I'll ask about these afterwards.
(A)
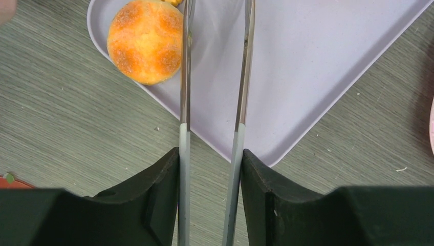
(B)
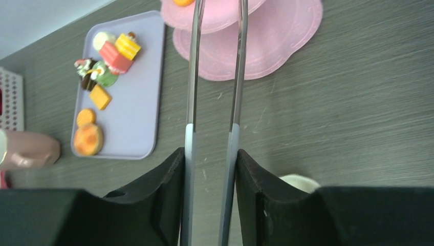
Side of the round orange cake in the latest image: left.
